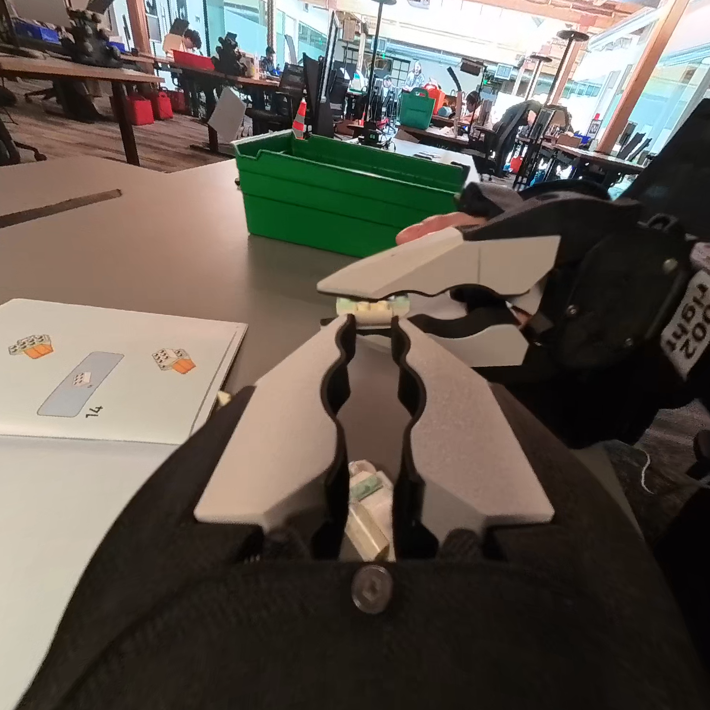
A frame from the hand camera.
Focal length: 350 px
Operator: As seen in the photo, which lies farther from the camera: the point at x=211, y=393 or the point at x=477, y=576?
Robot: the point at x=211, y=393
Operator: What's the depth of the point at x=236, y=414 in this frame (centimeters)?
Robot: about 8.8 cm
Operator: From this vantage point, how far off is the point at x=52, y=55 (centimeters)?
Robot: about 250.0 cm
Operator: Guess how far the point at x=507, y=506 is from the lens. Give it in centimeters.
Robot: about 6.4 cm
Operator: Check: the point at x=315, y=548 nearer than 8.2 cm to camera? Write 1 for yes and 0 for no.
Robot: 0
